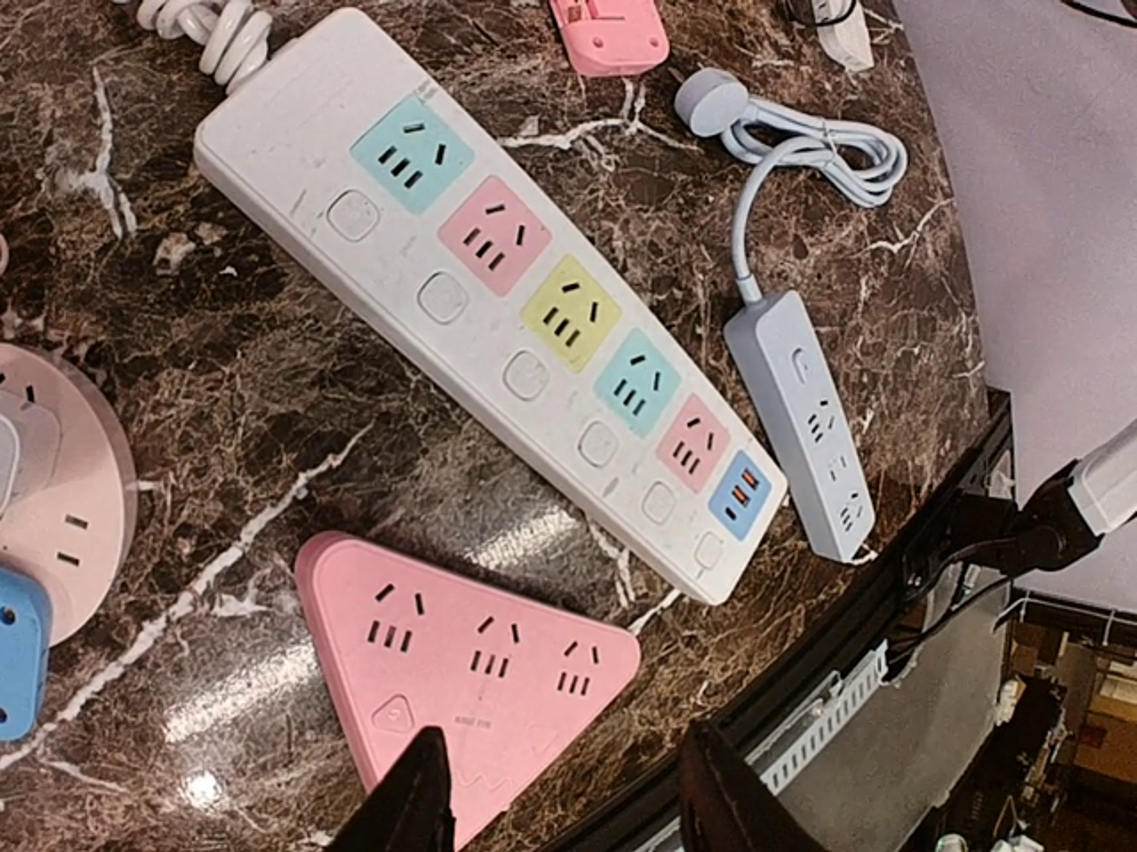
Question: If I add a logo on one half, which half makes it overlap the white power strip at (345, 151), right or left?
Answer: Left.

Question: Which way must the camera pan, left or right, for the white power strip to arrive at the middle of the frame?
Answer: Left.

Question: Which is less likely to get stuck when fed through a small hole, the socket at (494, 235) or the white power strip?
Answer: The socket.

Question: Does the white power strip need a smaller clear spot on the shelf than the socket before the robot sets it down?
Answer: No.

